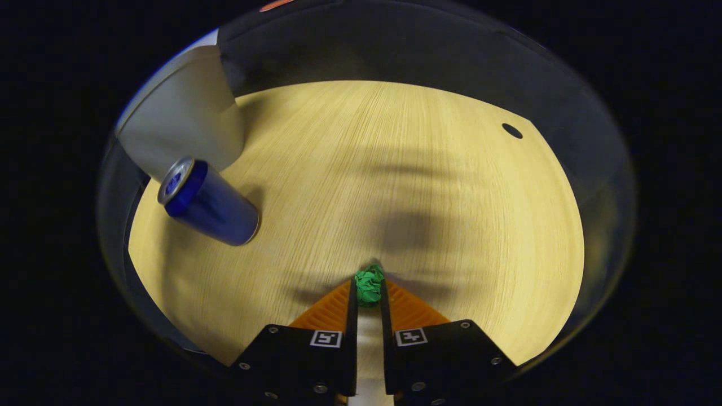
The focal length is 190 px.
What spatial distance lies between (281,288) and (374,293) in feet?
0.303

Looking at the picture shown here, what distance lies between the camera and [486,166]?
210mm

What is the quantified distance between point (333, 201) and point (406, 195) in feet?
0.259

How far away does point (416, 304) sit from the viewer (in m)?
0.098

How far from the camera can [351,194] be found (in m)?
0.194

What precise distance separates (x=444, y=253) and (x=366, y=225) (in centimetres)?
8.3

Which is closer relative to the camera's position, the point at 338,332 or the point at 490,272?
the point at 338,332

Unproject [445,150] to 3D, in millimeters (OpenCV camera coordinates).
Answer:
(117, -92, 224)

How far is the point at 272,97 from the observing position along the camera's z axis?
373mm

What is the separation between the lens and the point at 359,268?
0.156 metres

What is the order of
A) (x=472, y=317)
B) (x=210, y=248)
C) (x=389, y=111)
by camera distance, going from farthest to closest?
(x=389, y=111), (x=210, y=248), (x=472, y=317)

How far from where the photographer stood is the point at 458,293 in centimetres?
13.6

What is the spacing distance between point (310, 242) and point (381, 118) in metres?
0.242

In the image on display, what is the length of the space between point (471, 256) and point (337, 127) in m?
0.268

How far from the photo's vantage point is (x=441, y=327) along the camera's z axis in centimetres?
6.4

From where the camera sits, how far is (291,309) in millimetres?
139

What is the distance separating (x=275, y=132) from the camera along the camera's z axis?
0.269 m

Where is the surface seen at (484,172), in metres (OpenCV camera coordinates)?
(0.170, -0.055, 0.205)

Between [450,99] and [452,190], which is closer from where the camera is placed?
[452,190]

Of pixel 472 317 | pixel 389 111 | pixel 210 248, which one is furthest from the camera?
pixel 389 111

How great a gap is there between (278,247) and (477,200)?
23.0 centimetres

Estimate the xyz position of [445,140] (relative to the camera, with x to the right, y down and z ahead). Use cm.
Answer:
(12.7, -11.5, 23.6)

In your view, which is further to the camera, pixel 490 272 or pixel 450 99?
pixel 450 99
